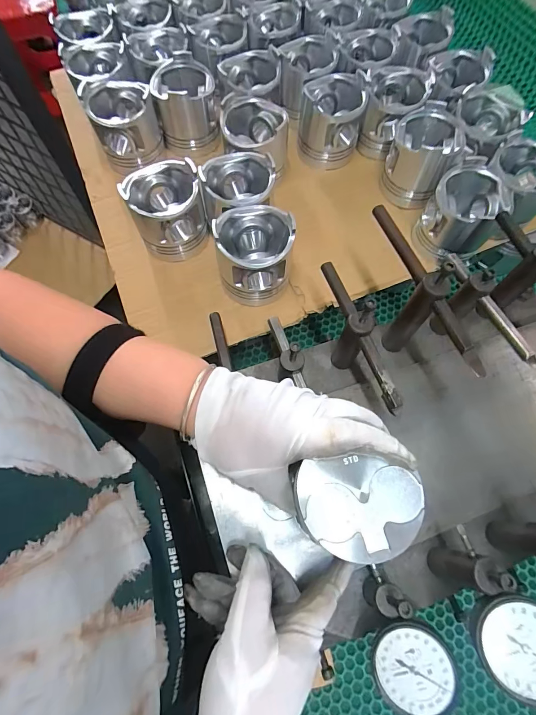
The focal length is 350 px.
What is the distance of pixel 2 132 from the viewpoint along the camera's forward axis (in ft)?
3.45

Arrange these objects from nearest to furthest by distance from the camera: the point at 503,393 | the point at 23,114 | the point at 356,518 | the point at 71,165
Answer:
the point at 356,518 → the point at 503,393 → the point at 23,114 → the point at 71,165

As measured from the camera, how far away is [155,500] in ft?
0.80

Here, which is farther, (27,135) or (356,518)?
(27,135)

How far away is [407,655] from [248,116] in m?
0.60

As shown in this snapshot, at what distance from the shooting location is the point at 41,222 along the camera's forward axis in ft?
4.50

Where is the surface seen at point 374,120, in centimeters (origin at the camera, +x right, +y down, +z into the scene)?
(14.8, -33.0, 48.9)

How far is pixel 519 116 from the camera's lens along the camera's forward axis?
0.45 meters

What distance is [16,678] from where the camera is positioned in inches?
4.17

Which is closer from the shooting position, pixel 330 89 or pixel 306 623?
pixel 306 623

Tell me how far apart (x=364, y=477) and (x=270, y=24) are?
691 millimetres

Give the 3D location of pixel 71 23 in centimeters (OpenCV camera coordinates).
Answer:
(-29.4, -49.9, 52.5)

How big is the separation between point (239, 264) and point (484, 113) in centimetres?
42.2

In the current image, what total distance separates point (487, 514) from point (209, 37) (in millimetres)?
732

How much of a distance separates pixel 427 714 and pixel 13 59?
1276 millimetres

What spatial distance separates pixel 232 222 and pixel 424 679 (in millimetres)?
421

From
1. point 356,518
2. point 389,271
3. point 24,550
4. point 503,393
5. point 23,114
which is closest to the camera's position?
point 24,550

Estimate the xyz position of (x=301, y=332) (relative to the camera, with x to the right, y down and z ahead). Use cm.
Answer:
(5.1, -3.7, 52.4)

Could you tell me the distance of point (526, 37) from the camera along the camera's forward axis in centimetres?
75.4

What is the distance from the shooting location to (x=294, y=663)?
20.8cm

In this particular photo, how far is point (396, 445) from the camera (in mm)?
228

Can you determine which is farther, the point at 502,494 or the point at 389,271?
the point at 389,271

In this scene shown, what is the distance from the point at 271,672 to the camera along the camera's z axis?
201 millimetres
